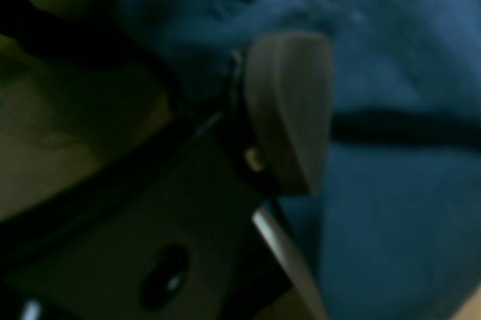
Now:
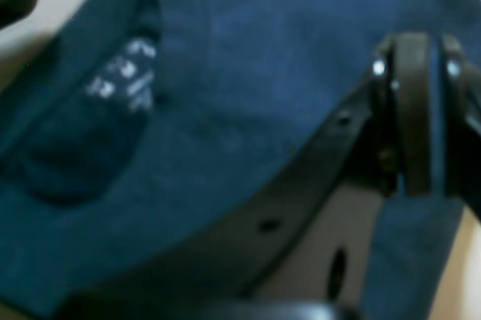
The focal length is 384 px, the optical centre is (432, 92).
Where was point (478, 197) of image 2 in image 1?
on the gripper
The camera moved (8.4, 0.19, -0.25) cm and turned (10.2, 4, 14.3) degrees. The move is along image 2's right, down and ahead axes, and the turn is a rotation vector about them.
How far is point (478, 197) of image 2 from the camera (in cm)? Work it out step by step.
Match in image 1: it moves with the camera, so can't triangulate
Estimated depth ~ 9.2 cm
